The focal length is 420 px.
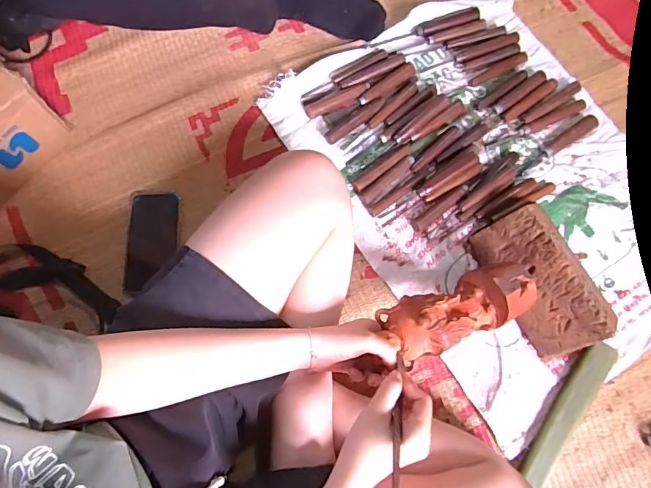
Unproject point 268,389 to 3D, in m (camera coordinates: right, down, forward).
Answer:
(-0.063, 0.162, 0.469)

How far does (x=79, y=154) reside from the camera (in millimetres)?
691

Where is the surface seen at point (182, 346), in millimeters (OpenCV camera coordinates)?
(-140, 100, 410)

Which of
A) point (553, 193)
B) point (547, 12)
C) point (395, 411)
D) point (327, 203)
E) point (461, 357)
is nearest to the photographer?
point (395, 411)

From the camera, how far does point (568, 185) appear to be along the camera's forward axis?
2.221ft

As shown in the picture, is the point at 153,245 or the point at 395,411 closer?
the point at 395,411

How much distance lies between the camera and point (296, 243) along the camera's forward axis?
0.492m

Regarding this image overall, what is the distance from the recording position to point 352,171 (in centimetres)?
68.7

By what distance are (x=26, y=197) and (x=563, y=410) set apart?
86.3 centimetres

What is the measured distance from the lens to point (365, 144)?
0.698 meters

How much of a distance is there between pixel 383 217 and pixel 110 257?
0.430 m

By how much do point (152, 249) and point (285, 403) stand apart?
328 mm

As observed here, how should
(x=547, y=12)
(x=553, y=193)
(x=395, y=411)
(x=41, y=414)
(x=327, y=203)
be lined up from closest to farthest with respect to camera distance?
(x=41, y=414) → (x=395, y=411) → (x=327, y=203) → (x=553, y=193) → (x=547, y=12)

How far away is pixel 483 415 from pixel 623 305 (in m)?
0.272

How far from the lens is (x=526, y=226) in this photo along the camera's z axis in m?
0.602

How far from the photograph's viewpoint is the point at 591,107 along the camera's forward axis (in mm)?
706

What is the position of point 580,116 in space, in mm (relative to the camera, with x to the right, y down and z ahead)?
(426, -214, 702)

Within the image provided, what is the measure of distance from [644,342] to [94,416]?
0.707 m

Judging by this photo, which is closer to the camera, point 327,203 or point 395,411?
point 395,411

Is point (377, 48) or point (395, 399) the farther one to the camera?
point (377, 48)

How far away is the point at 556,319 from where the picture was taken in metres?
0.590

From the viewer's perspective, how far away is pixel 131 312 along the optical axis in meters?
0.442

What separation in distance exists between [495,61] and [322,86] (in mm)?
304
